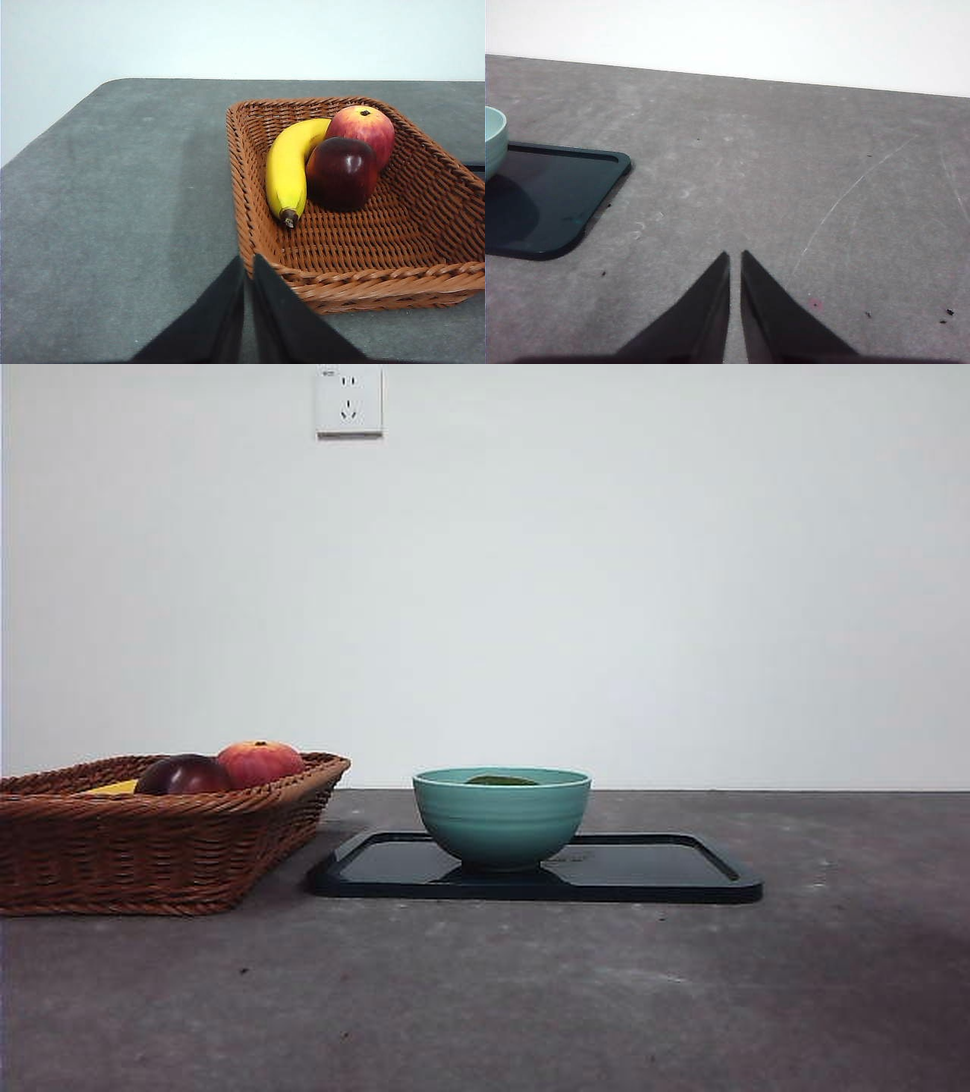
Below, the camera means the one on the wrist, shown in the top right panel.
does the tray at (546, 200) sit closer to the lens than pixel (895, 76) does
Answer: yes
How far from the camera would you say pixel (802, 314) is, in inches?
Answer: 3.1 in
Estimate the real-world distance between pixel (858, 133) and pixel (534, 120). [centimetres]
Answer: 46.0 cm
